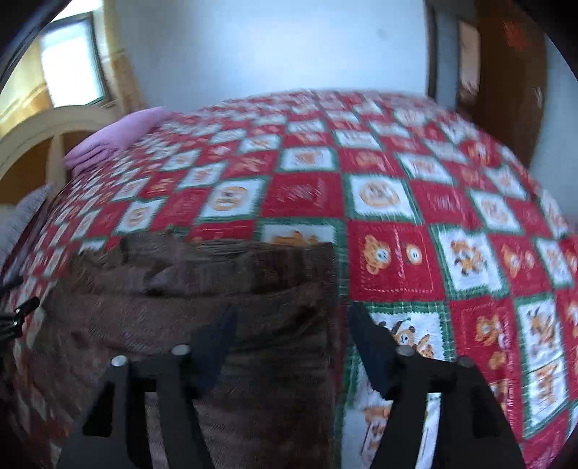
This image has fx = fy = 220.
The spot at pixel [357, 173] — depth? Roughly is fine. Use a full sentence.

The spot at pixel [357, 173] is at a depth of 288 mm.

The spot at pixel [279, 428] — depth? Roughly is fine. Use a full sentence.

The spot at pixel [279, 428] is at a depth of 103 mm.

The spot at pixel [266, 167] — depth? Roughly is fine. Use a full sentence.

The spot at pixel [266, 167] is at a depth of 327 mm.

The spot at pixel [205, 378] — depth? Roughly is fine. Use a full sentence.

The spot at pixel [205, 378] is at a depth of 65 mm.

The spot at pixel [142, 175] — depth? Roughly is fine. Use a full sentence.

The spot at pixel [142, 175] is at a depth of 422 mm.

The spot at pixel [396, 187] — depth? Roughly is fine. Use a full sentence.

The spot at pixel [396, 187] is at a depth of 262 mm.

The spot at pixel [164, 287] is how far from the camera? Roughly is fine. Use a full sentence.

The spot at pixel [164, 287] sits 180 mm from the camera.

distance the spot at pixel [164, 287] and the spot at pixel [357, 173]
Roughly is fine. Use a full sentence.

The spot at pixel [357, 173] lies at a distance from the spot at pixel [164, 287] of about 274 mm.

